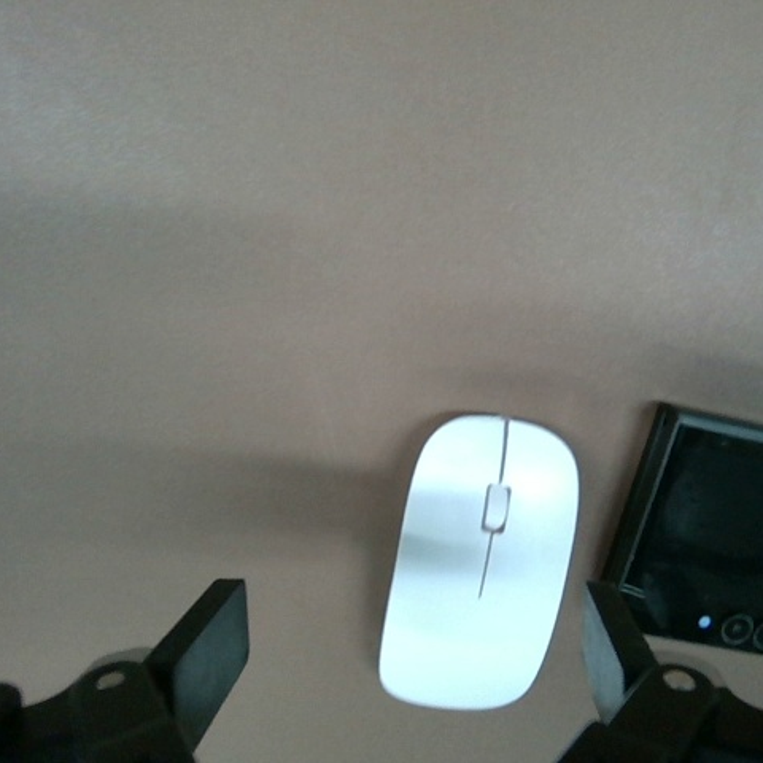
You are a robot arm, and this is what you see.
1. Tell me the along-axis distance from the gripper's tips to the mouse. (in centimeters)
3.3 centimetres
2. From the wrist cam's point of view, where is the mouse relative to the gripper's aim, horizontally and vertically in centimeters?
1.9 centimetres to the right, 0.5 centimetres up
